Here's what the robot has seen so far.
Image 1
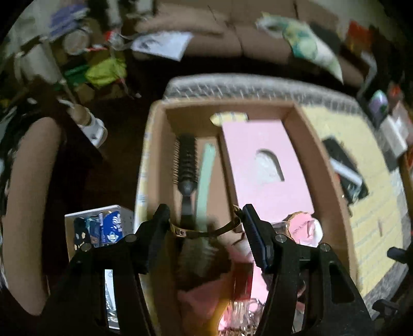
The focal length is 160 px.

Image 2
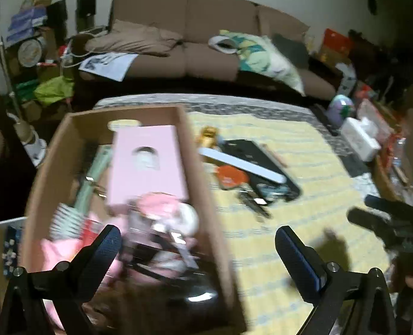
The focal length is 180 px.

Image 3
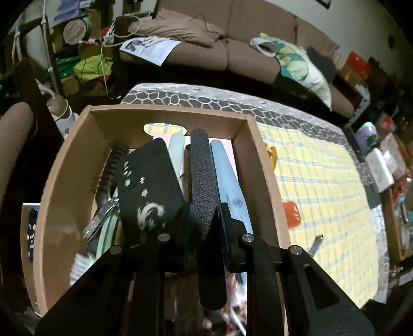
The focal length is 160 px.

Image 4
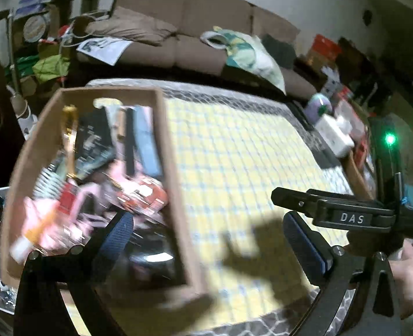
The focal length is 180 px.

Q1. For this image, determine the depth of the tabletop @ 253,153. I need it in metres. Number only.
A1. 0.434

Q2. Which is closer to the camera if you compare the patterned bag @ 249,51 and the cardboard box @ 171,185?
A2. cardboard box

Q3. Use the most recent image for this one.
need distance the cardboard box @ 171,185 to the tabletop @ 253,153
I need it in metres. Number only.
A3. 0.281

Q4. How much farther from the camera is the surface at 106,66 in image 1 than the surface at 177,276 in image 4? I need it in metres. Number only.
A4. 0.551

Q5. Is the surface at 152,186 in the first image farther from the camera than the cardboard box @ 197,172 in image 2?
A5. No.

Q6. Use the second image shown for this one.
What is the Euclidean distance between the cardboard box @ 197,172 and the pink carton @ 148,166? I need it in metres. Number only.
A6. 0.096

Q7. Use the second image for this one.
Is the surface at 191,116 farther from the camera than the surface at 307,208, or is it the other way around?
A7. surface at 191,116

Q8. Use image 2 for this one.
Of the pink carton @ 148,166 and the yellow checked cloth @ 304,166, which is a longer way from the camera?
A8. yellow checked cloth

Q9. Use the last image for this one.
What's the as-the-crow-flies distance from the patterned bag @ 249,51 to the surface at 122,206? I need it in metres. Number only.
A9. 1.082

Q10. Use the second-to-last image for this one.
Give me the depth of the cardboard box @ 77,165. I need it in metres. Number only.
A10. 0.144

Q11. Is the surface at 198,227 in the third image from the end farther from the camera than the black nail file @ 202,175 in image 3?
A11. Yes.

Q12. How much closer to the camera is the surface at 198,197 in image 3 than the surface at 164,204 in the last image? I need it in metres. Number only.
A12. 0.089

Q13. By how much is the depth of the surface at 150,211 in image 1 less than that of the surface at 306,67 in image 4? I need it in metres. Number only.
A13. 1.235

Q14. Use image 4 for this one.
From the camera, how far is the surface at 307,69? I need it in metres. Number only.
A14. 1.370

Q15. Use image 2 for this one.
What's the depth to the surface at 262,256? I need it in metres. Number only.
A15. 0.250

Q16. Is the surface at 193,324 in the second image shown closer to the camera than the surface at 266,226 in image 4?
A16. Yes.

